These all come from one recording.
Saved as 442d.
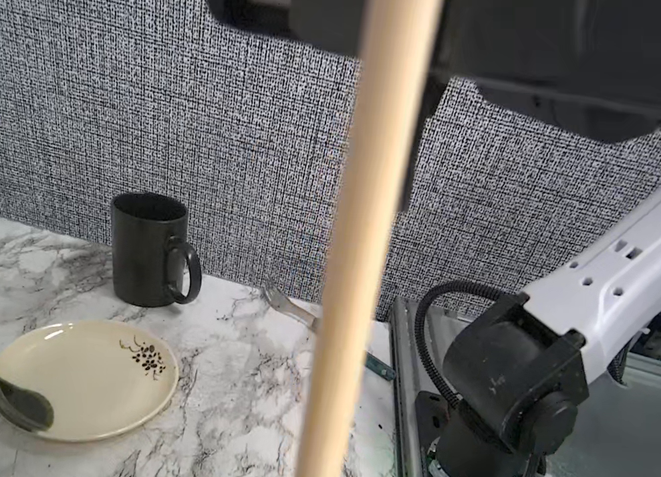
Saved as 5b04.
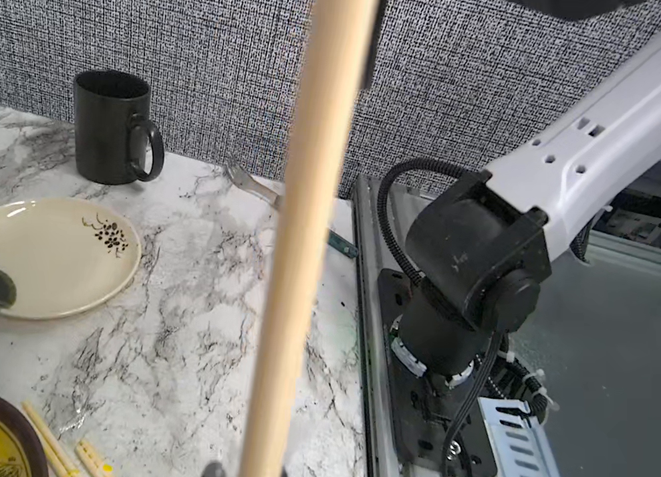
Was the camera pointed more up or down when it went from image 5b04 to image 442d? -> Up
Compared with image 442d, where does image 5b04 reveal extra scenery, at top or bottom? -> Bottom
